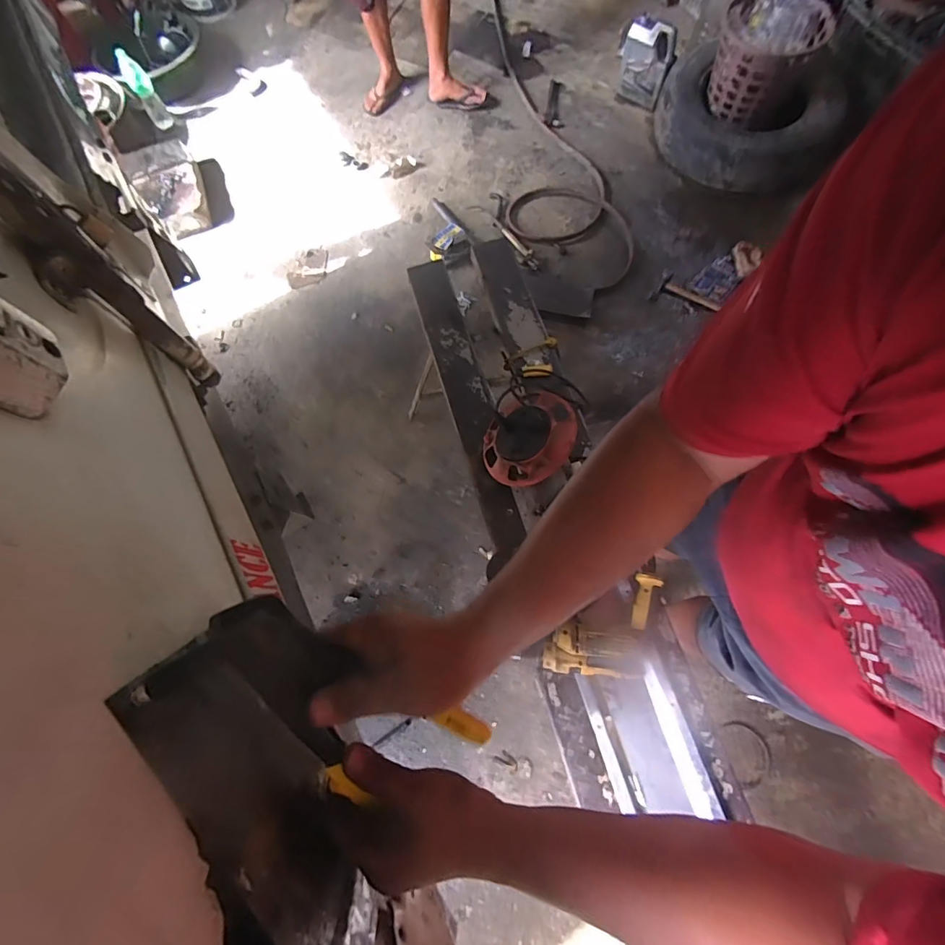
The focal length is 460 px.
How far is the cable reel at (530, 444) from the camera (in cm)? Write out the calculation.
Opposite edges: (532, 391), (532, 486)
Real size: about 19.5 cm
Apparent size = 486 - 391 = 95 px
Depth = focal length * real size / apparent size = 460 * 19.5 / 95 = 94.4 cm
